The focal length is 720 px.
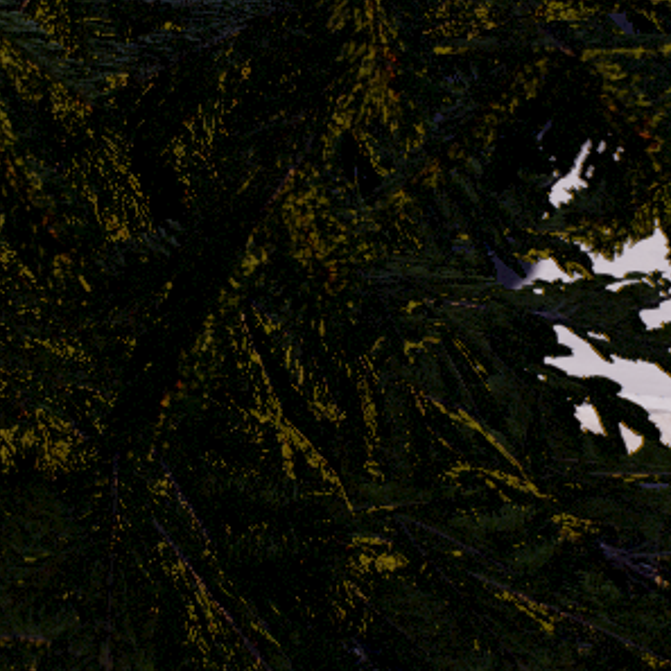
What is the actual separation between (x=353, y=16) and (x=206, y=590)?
2.43 ft

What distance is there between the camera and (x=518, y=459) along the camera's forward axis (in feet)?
7.17

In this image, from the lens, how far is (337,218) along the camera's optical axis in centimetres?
71

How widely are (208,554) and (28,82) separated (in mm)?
668

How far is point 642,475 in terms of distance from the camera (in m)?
2.43

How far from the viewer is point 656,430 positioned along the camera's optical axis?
9.25ft

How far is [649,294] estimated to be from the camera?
371cm

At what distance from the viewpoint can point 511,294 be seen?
361 cm

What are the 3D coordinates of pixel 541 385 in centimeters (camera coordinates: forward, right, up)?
(277, 73, -18)

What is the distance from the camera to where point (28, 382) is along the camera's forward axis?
1.01 m

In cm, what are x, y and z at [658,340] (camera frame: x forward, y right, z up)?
(340, 139, -1)

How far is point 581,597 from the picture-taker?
4.69 ft

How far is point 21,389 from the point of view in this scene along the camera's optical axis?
0.99 metres

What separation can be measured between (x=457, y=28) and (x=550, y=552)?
1.06 meters

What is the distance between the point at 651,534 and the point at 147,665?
5.59ft

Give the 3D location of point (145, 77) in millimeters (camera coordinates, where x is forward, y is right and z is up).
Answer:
(882, -244, 328)
